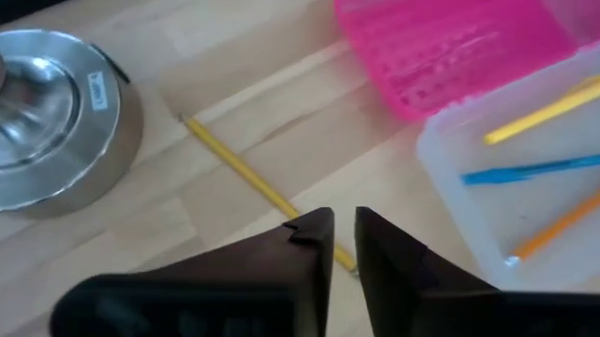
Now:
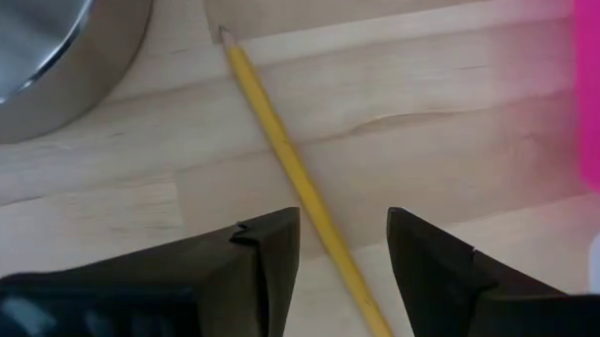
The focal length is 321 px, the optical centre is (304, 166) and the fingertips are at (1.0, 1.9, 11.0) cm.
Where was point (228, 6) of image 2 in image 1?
[181, 101]
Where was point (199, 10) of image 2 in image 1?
[166, 109]
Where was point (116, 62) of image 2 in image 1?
[129, 152]
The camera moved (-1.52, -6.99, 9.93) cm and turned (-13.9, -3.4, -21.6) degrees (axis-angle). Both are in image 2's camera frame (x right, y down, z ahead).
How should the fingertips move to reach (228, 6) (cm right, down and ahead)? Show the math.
In image 1: (181, 101)
Lens distortion: small
Without the rotation = (181, 101) rotated by (13.9, 3.4, 21.6) degrees = (241, -24)
Parallax in y = -24 - 6 = -30 px
Pixels from centre = -24 - 166 = -190 px
Depth = (focal length × move down - pixels from centre × move ahead) / parallax = (321 × (-6.99) - (-190) × 9.93) / (-30) = (-2243.79 - (-1886.7)) / (-30) = -357.09 / (-30) = 11.9 cm
Right of the camera = (x - centre x) × depth / focal length = (228 - 304) × 11.9 / 321 = -2.8 cm
Down from the camera = (y - centre y) × depth / focal length = (6 - 166) × 11.9 / 321 = -5.9 cm
Offset = (right, down, depth) - fingertips = (-2.8, -5.9, 11.9) - (1.0, 1.9, 11.0) = (-3.8, -7.8, 0.9) cm
Is that point where the fingertips would close? no
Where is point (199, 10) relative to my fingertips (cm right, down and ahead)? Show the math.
In image 1: (166, 109)
Lens distortion: small
Without the rotation = (166, 109) rotated by (13.9, 3.4, 21.6) degrees = (224, -21)
Parallax in y = -21 - 10 = -31 px
Pixels from centre = -21 - 166 = -187 px
Depth = (focal length × move down - pixels from centre × move ahead) / parallax = (321 × (-6.99) - (-187) × 9.93) / (-31) = (-2243.79 - (-1856.91)) / (-31) = -386.88 / (-31) = 12.5 cm
Right of the camera = (x - centre x) × depth / focal length = (199 - 304) × 12.5 / 321 = -4.1 cm
Down from the camera = (y - centre y) × depth / focal length = (10 - 166) × 12.5 / 321 = -6.1 cm
Offset = (right, down, depth) - fingertips = (-4.1, -6.1, 12.5) - (1.0, 1.9, 11.0) = (-5.1, -8.0, 1.5) cm
Is that point where the fingertips would close? no
